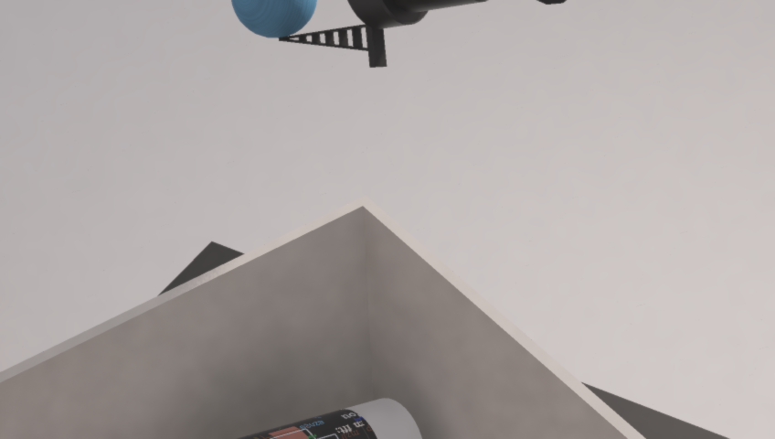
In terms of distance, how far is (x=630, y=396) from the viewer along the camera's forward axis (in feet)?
7.193

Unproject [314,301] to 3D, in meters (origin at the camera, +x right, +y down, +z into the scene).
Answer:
(-0.056, 0.063, 0.987)

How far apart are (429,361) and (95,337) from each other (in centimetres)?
25.5

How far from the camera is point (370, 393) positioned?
1.096 meters

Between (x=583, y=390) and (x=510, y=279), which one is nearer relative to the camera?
(x=583, y=390)

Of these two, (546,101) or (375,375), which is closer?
(375,375)

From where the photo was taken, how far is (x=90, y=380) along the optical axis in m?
0.887

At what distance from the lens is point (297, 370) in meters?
1.019

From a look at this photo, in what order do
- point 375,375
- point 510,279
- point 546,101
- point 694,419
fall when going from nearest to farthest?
point 375,375, point 694,419, point 510,279, point 546,101

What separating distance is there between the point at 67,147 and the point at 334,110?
581 millimetres

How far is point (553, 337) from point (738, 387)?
1.077 feet

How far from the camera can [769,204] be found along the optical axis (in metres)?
2.561

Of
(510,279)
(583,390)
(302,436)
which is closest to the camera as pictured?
(583,390)

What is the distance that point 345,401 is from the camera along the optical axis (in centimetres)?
108.0

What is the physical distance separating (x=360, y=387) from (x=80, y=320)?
1.398 meters

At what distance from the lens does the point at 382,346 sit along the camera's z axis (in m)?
1.040

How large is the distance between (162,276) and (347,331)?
1.477 metres

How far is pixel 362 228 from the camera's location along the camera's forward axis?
97.5 centimetres

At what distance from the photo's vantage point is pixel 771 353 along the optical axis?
2.257 m

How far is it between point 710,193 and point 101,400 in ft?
6.229

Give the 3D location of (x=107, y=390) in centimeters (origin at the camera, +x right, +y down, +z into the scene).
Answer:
(-19.6, 11.9, 90.1)

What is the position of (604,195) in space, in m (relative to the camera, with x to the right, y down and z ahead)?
(0.437, -0.049, 2.598)
